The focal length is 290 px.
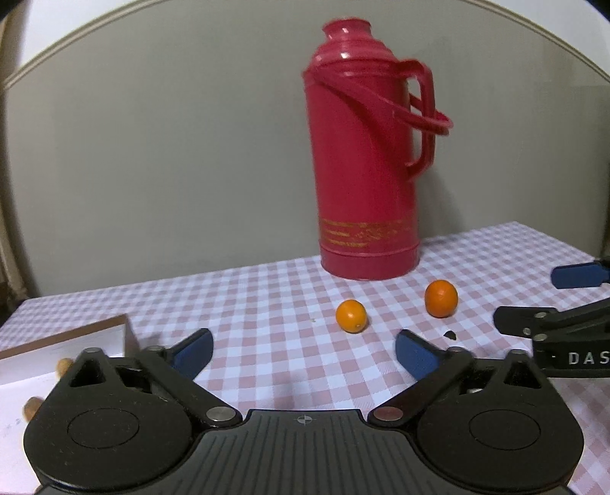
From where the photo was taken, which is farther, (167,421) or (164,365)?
(164,365)

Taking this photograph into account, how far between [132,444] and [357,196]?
1.108 feet

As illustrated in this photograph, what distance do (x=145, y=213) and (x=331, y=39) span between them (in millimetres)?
419

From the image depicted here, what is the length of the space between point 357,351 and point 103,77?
612mm

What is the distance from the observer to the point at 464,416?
0.05 metres

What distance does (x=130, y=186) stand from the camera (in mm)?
431

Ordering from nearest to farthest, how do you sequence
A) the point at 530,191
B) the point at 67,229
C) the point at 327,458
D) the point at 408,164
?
the point at 327,458 → the point at 408,164 → the point at 67,229 → the point at 530,191

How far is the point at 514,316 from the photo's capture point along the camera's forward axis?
13.6 centimetres

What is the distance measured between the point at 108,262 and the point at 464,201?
2.415ft

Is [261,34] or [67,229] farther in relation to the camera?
[67,229]

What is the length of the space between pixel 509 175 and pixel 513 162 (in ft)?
0.12

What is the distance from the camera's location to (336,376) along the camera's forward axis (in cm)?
22.4

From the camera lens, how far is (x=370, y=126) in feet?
0.98

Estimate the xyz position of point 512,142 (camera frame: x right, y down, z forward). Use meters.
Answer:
(0.468, -0.271, 0.475)

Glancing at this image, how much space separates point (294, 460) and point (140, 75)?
1.864ft

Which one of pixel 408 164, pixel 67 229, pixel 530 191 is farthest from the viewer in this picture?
pixel 530 191

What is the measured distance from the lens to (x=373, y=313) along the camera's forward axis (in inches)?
11.92

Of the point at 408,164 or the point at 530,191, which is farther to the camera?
the point at 530,191

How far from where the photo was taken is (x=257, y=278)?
0.42 m

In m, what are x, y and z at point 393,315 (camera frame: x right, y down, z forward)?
(0.095, 0.057, 0.295)

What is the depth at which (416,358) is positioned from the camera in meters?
0.11

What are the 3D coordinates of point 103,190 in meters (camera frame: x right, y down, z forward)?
(-0.380, -0.136, 0.424)

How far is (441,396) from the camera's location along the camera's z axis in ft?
0.22
